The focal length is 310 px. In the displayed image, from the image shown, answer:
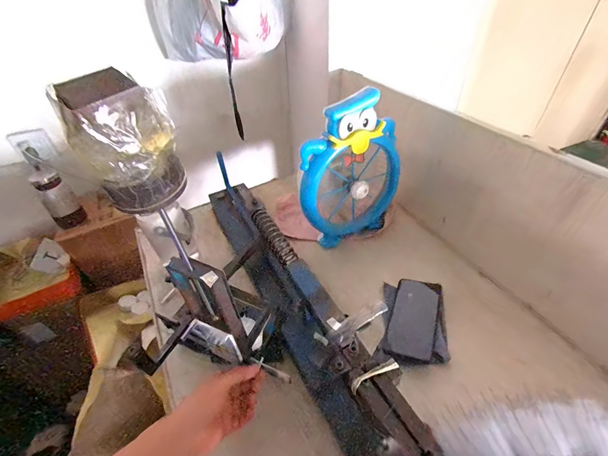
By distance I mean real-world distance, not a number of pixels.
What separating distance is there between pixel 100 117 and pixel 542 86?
2.414 metres

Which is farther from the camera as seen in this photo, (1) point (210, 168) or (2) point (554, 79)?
(2) point (554, 79)

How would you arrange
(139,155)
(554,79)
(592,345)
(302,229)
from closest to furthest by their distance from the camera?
(139,155) < (592,345) < (302,229) < (554,79)

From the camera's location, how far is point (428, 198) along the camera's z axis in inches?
27.55

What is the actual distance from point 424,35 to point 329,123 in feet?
2.164

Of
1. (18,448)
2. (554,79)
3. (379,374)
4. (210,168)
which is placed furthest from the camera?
(554,79)

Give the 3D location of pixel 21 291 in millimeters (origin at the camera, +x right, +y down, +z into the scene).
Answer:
(-931, 208, 1026)

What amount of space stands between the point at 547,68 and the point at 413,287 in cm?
199.9

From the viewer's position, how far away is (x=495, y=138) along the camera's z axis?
1.784ft

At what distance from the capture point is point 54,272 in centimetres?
104.1

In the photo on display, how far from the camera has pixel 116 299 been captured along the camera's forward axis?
99.6 cm

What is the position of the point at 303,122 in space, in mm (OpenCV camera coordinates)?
(-3, -408, 1211)

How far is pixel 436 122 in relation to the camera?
63.7cm

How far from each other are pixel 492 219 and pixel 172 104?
100.9 centimetres

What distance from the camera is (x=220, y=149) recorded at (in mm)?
1322

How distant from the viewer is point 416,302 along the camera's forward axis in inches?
22.42

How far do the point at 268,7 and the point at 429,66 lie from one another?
0.565 meters

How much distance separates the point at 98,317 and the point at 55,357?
0.164 meters

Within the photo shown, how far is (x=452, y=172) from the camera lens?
0.636m

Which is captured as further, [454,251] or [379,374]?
[454,251]

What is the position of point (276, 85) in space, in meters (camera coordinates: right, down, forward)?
(-0.098, -0.509, 1.110)

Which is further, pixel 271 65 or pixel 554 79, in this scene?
pixel 554 79

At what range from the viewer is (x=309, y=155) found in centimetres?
58.1
